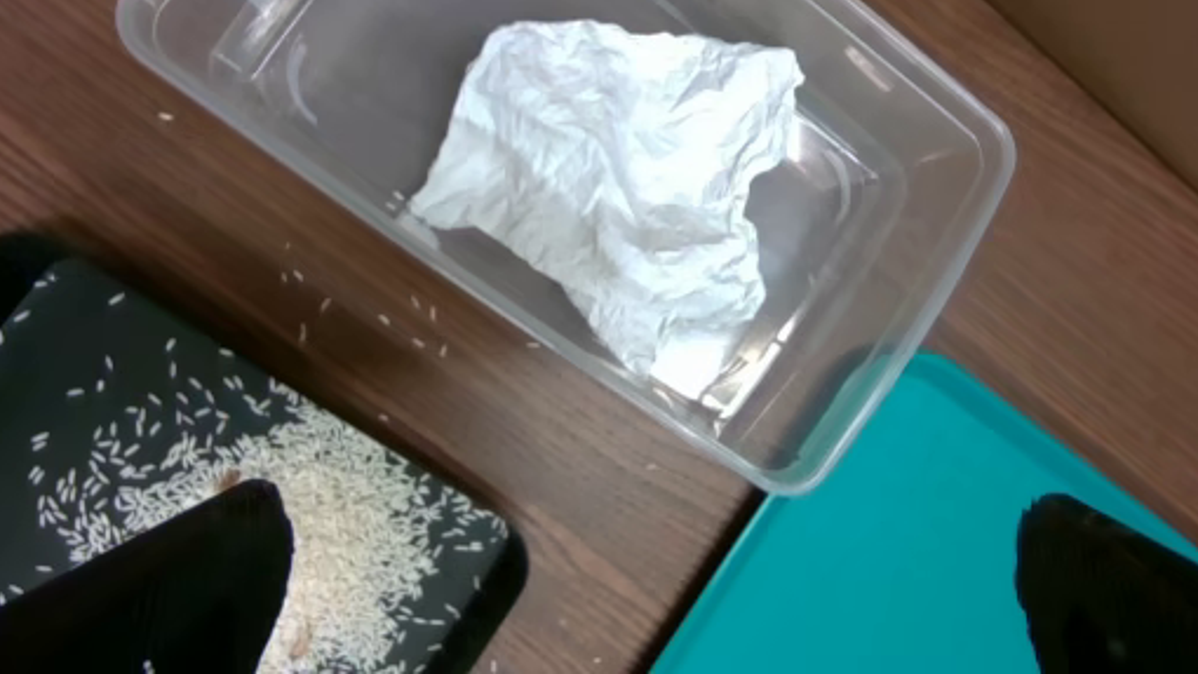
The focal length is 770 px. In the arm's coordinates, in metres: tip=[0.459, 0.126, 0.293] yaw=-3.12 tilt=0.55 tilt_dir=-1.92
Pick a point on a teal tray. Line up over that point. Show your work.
Teal tray: pixel (860, 583)
Spot straight below the gripper: (532, 349)
Gap right in the picture: about 0.177 m
Gap up in the picture: about -0.129 m
Picture right, in the arm's axes = (cos(yaw), sin(yaw)) = (cos(-3.12), sin(-3.12)) = (-1.000, -0.022)
Picture up, in the arm's axes = (-sin(yaw), cos(yaw)) = (0.022, -1.000)
Move = gap right * picture right + gap up * picture up = 0.177 * (-1.000, -0.022) + (-0.129) * (0.022, -1.000) = (-0.180, 0.125) m
Goal = tip + move = (0.459, 0.126) + (-0.180, 0.125) = (0.279, 0.251) m
Distance to move = sqrt((-0.180)^2 + 0.125^2) = 0.219 m
Lined up before the move (within 0.02 m)? 0.219 >= 0.02, so no
